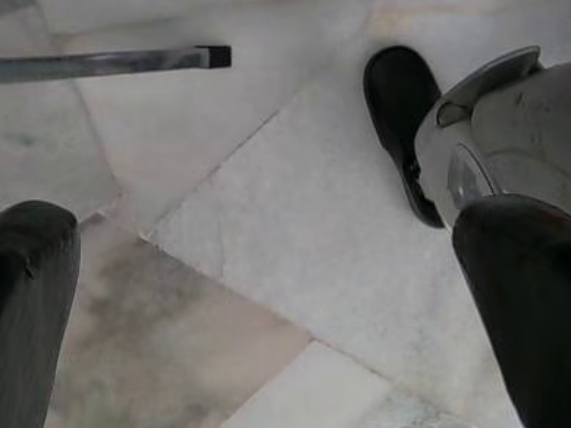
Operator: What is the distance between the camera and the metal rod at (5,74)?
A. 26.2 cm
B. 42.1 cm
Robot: B.
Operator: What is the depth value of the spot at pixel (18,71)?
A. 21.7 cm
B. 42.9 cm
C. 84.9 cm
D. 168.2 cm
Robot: B.
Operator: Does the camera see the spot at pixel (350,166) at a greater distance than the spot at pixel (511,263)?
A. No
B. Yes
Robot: B.
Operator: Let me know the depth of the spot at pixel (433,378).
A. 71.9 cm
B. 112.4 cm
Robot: A.
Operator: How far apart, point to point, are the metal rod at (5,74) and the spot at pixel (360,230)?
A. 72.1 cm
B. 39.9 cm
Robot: B.
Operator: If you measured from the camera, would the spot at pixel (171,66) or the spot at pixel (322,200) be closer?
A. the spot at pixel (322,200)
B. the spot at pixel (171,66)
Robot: B.
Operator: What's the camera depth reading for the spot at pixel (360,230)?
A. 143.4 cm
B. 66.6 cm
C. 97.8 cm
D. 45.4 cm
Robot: B.
